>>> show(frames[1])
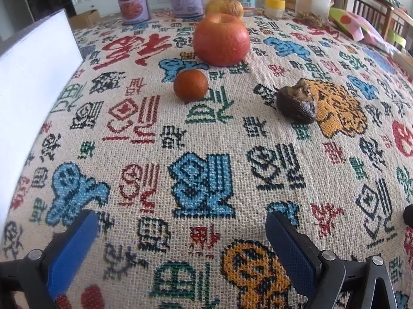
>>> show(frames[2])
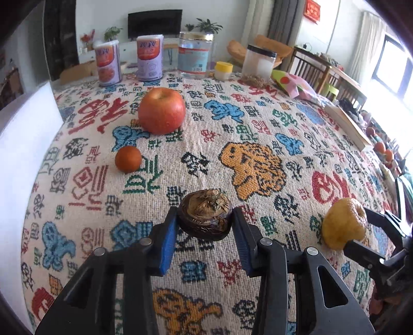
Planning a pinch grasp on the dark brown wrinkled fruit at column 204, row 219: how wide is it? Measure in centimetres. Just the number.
3.8
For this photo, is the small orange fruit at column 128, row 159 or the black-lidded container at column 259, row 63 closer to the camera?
small orange fruit
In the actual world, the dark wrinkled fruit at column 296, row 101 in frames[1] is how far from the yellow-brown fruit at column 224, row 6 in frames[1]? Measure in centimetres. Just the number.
24.1
